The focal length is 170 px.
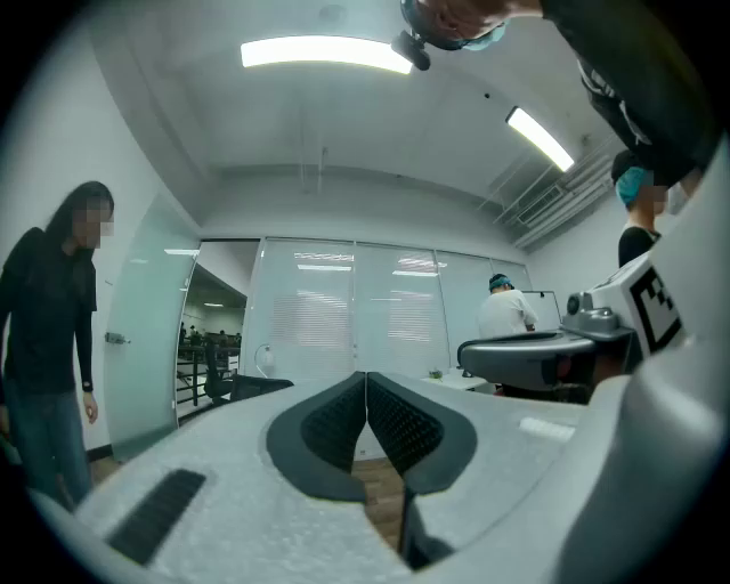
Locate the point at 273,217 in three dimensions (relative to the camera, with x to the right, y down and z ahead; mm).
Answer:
(-1048, -820, 1728)

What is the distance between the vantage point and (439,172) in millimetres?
1903

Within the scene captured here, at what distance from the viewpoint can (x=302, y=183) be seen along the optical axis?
1.815 m

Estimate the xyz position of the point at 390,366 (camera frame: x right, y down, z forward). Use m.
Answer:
(0.228, 0.715, 1.507)

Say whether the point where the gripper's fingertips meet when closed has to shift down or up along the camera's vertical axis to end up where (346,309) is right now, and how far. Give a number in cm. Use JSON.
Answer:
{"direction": "down", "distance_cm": 13.6}

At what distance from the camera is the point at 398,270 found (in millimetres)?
1826

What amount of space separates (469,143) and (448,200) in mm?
959

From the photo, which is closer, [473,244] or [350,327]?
[350,327]

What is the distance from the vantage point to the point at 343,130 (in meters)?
1.411

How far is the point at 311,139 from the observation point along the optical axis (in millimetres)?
1463

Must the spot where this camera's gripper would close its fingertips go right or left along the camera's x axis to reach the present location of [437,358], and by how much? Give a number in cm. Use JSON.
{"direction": "right", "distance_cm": 71.3}

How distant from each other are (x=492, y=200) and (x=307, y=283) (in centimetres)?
303.1

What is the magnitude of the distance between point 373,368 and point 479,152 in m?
2.732

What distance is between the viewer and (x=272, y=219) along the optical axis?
1717mm

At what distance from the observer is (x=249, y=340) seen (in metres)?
1.363

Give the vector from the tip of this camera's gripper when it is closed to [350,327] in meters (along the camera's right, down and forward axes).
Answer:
(-0.149, 0.301, 1.451)

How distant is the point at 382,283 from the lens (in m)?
1.746

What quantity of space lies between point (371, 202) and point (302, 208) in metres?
0.840

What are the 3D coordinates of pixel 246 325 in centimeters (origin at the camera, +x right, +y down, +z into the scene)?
(-109.9, 33.4, 139.2)

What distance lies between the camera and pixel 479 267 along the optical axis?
209.3 centimetres

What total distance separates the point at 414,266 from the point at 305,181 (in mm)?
1736

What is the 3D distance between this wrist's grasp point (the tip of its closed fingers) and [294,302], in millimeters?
1585

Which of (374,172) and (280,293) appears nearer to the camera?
(280,293)

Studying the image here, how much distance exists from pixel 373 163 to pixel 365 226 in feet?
2.671
